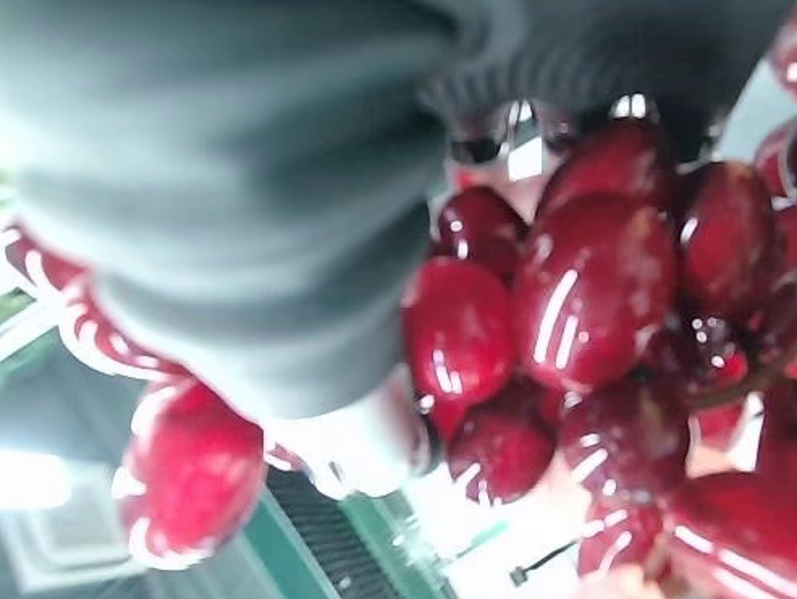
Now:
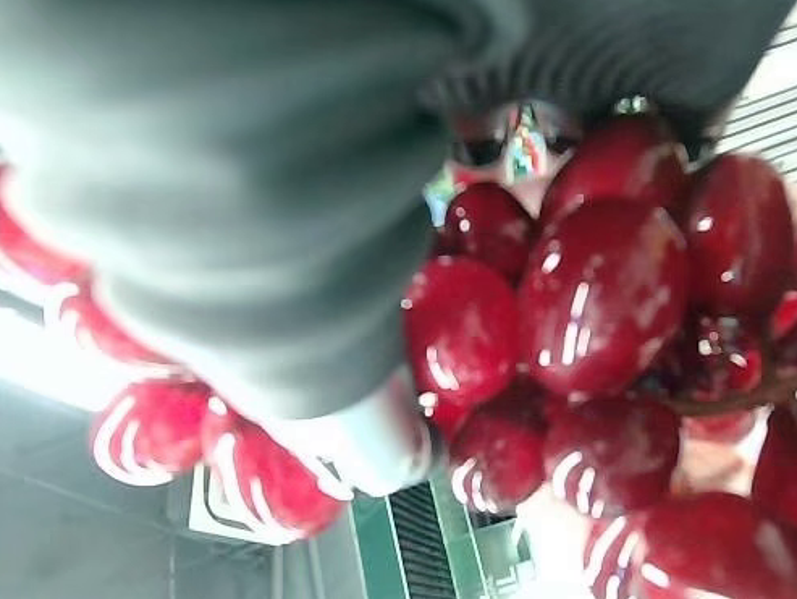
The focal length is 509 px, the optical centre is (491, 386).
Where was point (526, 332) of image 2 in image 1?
moved
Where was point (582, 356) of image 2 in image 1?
moved
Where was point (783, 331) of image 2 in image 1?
moved
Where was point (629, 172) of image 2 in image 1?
moved
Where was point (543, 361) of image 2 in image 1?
moved
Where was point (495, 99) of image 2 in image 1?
on the gripper
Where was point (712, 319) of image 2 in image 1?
moved
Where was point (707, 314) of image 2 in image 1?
moved
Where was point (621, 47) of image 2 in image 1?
on the gripper
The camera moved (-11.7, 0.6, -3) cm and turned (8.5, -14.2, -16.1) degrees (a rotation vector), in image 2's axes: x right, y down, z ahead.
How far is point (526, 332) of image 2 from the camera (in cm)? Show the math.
Match in image 1: it moved, so can't triangulate
Estimated depth ≈ 8.1 cm
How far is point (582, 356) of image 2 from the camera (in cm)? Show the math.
Match in image 1: it moved, so can't triangulate
Estimated depth ≈ 7.6 cm
